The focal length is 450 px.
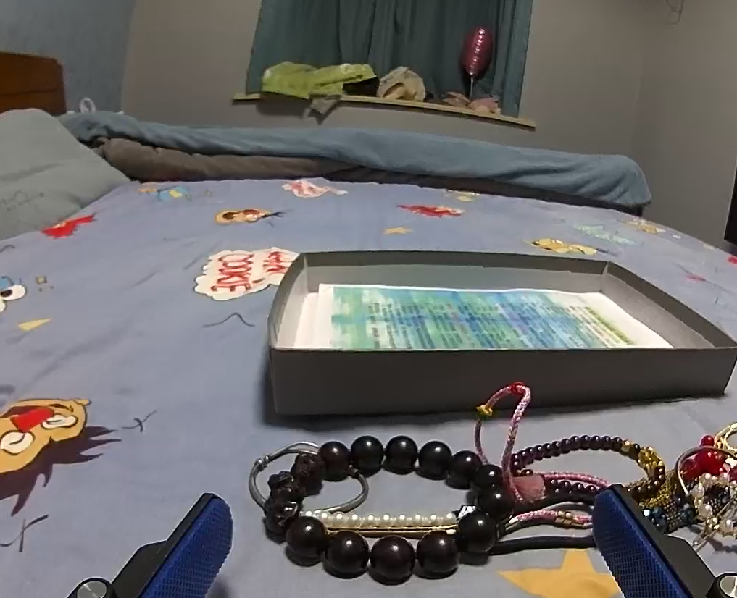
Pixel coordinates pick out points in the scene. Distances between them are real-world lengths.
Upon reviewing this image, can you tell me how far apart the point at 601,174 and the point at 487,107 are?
1366mm

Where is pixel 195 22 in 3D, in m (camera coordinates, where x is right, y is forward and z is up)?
(-0.946, 1.933, 1.515)

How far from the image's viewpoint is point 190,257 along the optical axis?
46.3 centimetres

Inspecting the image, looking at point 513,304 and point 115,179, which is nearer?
point 513,304

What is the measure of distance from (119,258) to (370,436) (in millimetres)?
402

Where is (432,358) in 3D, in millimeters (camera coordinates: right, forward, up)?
(30, 202, -27)

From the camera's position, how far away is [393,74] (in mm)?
2391

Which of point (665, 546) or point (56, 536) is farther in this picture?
point (56, 536)

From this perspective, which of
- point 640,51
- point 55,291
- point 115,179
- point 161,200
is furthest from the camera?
point 640,51

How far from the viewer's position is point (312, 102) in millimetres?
2151

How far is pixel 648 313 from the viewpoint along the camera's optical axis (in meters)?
0.33

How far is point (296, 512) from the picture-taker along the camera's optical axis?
13.9cm

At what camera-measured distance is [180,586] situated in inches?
2.85

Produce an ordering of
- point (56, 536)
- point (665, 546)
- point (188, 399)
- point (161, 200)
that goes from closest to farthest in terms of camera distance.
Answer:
point (665, 546)
point (56, 536)
point (188, 399)
point (161, 200)

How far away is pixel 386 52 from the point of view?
8.504ft

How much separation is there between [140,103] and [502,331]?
2.47 meters

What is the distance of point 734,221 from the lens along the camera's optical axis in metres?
1.36

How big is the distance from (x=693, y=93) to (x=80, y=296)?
261.4 centimetres

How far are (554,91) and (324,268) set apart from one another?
7.941 ft

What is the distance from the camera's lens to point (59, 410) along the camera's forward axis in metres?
0.20

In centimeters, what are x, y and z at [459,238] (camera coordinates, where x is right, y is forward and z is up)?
(12.7, 62.1, 8.7)

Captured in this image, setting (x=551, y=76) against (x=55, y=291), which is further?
(x=551, y=76)

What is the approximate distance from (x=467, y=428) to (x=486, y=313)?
6.29 inches
